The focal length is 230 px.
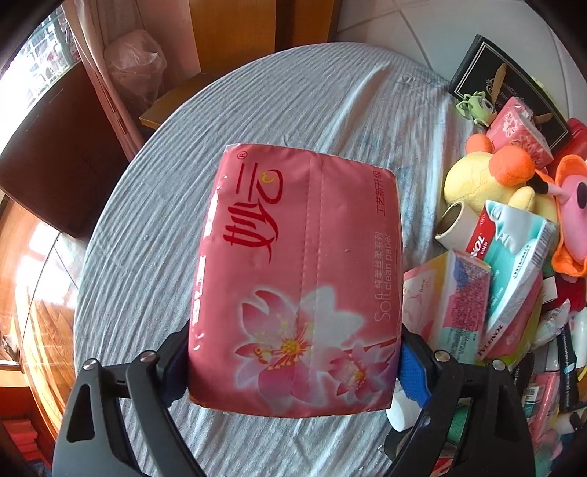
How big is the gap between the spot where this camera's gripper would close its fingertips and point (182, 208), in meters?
0.13

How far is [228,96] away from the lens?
0.768ft

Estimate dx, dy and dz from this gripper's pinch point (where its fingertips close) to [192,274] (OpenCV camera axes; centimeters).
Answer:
(-7.8, -1.5, 3.2)

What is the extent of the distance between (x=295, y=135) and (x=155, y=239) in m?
0.17

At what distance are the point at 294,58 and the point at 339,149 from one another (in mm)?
233

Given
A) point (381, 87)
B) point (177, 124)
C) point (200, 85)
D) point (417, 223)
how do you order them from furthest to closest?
point (200, 85) → point (381, 87) → point (177, 124) → point (417, 223)

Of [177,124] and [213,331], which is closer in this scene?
[213,331]

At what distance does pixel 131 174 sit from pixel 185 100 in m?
0.49

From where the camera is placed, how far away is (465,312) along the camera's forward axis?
9.3 centimetres

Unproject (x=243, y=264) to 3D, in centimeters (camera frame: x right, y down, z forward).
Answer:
(-1.9, 0.6, 8.2)

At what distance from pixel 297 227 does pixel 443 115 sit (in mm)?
369

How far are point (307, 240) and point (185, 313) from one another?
0.399 feet

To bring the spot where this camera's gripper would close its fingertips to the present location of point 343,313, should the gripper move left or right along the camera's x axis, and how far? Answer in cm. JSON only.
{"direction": "right", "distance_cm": 1.9}

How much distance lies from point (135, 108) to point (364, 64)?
0.99m

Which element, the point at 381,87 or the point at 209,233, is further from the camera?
the point at 381,87

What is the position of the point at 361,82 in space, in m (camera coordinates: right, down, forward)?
(0.106, -0.253, 0.265)

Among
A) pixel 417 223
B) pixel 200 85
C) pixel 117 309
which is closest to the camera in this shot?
pixel 117 309

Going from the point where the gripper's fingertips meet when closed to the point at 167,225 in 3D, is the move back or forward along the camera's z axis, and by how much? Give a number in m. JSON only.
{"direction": "forward", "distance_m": 0.044}

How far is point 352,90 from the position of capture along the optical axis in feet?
0.83

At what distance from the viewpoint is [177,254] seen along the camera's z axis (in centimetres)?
16.7

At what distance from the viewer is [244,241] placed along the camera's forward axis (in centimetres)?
8.4

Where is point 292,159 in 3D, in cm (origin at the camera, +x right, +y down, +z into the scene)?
(0.0, -4.0, 9.6)

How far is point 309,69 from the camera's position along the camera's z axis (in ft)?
0.88

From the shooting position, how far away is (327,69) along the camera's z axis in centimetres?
27.3

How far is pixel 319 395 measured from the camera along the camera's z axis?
0.238 feet

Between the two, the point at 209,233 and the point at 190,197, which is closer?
the point at 209,233

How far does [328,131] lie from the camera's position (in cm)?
21.9
